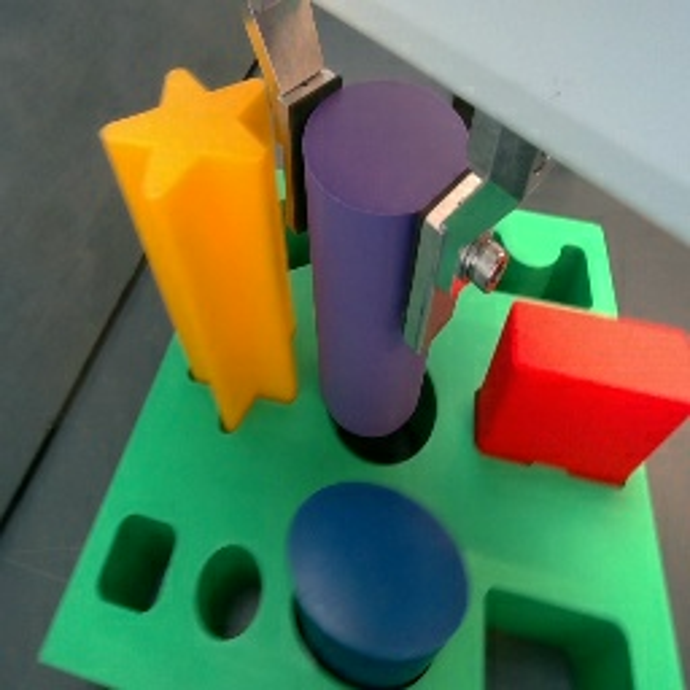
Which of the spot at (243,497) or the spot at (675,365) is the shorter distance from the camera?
spot at (675,365)
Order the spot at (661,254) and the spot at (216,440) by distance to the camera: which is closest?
spot at (216,440)
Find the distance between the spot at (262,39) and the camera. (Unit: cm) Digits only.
13
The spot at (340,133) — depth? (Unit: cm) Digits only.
13
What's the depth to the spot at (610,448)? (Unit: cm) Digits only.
17
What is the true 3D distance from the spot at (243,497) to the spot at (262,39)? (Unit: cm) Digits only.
13
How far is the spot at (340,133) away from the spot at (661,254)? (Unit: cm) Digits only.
30
